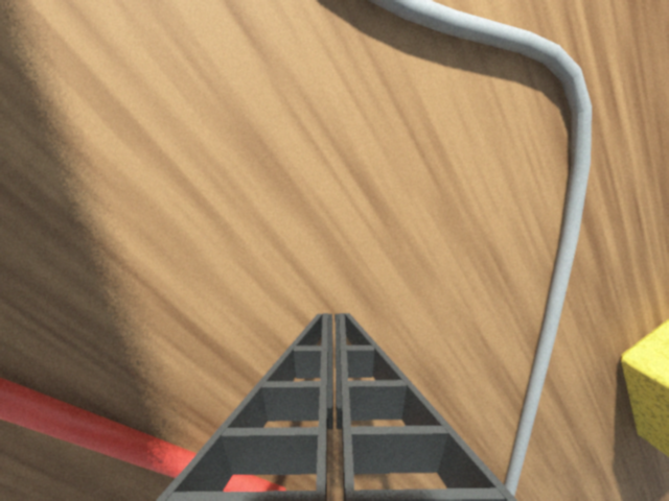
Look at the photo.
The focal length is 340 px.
Input: Tell me the distance from the viewpoint to the pen at (105, 435).
(1) 1.9 centimetres
(2) 4.2 centimetres
(3) 0.9 centimetres
(4) 9.1 centimetres
Output: 4
Input: Tell me the distance from the viewpoint to the spot at pixel (558, 167).
(1) 16.7 centimetres
(2) 11.3 centimetres
(3) 5.2 centimetres
(4) 7.7 centimetres
Output: 2
Input: Tell me the distance from the viewpoint to the spot at pixel (467, 237).
(1) 11.2 centimetres
(2) 6.6 centimetres
Output: 1
Input: Tell me the distance from the viewpoint to the spot at pixel (551, 99).
(1) 5.1 centimetres
(2) 7.3 centimetres
(3) 14.9 centimetres
(4) 10.4 centimetres
Output: 4
